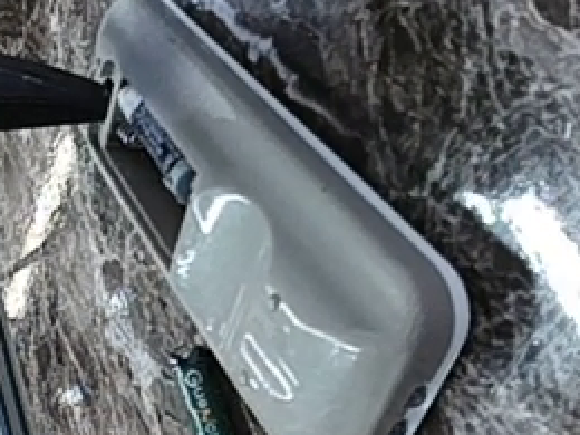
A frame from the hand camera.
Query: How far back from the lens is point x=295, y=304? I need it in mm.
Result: 122 millimeters
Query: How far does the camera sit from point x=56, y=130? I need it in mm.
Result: 279 millimeters
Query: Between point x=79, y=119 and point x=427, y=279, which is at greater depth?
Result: point x=79, y=119
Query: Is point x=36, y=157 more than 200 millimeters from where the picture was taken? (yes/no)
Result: yes
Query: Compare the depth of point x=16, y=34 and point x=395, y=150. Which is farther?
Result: point x=16, y=34
